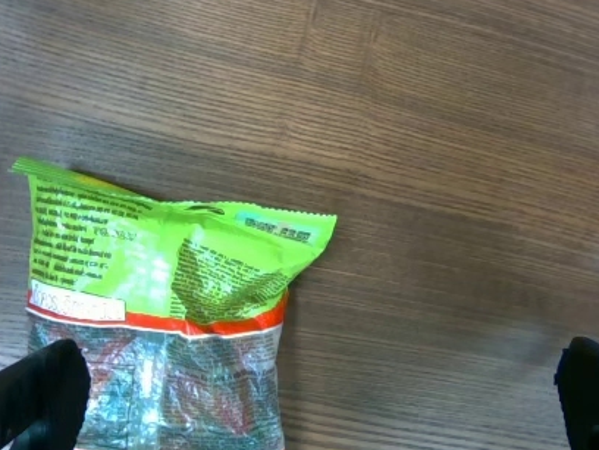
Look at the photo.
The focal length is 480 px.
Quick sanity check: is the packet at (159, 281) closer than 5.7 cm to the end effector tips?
nope
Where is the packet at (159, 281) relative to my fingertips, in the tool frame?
left by 7.3 cm, then down by 5.4 cm, then forward by 10.2 cm
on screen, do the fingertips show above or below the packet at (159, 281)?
below
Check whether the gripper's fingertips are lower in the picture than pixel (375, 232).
yep
